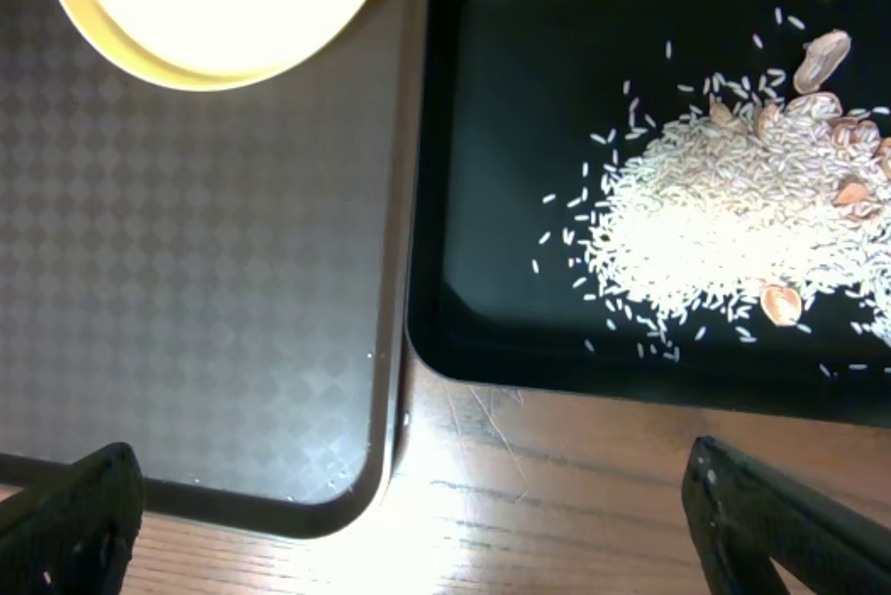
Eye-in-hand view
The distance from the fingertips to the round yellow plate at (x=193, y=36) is 26 cm.
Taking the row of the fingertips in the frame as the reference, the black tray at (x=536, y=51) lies above it.
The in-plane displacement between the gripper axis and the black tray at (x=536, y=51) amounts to 6 cm right and 7 cm up.
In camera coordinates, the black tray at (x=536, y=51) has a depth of 25 cm.
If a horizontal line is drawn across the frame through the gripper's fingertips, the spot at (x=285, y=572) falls below it.
